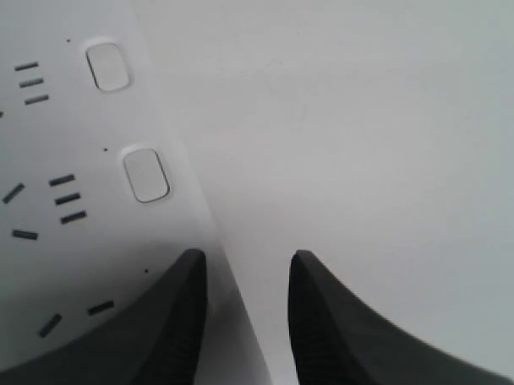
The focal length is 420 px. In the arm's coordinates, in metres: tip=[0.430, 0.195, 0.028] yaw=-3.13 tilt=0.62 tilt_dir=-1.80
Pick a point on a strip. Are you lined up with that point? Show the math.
Strip: pixel (15, 192)
Where the gripper would land if lowered vertically: (241, 302)
Error right in the image ~ -0.070 m
Error up in the image ~ 0.032 m
Image right, in the arm's axes = (cos(yaw), sin(yaw)) = (cos(-3.13), sin(-3.13)) = (-1.000, -0.012)
Image up, in the arm's axes = (-sin(yaw), cos(yaw)) = (0.012, -1.000)
Move = error right * image right + error up * image up = -0.070 * (-1.000, -0.012) + 0.032 * (0.012, -1.000) = (0.070, -0.031) m
New position = tip + move = (0.430, 0.195) + (0.070, -0.031) = (0.500, 0.164) m
Length of the move = sqrt(0.070**2 + (-0.031)**2) = 0.077 m
Lined up (within 0.02 m)? 0.077 >= 0.02, so no
